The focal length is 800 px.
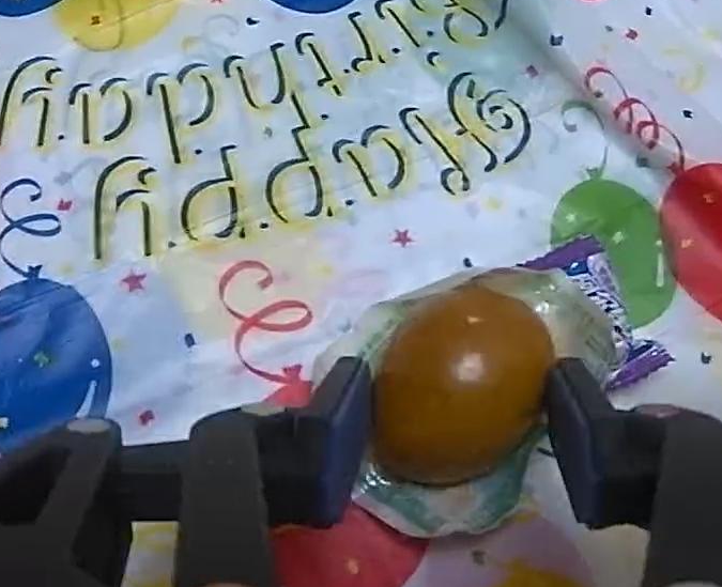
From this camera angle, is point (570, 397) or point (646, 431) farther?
point (570, 397)

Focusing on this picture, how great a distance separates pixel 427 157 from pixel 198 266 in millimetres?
65

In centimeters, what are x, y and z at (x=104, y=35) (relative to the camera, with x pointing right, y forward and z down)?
(-7.3, 20.5, -6.9)

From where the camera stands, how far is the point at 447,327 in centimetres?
15.3

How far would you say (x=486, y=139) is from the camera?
20.8 cm

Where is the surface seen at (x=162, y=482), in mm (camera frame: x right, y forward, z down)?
(-25, 95, 24)

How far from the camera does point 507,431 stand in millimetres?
149

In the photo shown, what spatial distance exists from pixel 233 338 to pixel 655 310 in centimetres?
10.6

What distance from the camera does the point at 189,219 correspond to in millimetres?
192

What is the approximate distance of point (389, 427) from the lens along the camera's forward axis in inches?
6.02

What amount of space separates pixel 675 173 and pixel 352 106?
9.0cm

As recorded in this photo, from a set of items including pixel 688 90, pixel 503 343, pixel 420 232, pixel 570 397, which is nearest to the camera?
pixel 570 397

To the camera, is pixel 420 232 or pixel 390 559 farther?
pixel 420 232

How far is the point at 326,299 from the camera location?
0.621 ft

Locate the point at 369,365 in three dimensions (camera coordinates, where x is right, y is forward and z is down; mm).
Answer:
(2, 164, 15)

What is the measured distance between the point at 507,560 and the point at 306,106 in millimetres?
125

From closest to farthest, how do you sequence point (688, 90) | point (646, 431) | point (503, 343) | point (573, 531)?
1. point (646, 431)
2. point (503, 343)
3. point (573, 531)
4. point (688, 90)

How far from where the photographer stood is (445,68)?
215mm

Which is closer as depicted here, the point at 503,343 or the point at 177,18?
the point at 503,343

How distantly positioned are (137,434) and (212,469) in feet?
0.296

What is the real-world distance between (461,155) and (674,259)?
63 millimetres

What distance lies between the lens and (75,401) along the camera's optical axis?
0.174 m

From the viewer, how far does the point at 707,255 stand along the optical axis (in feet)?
0.661
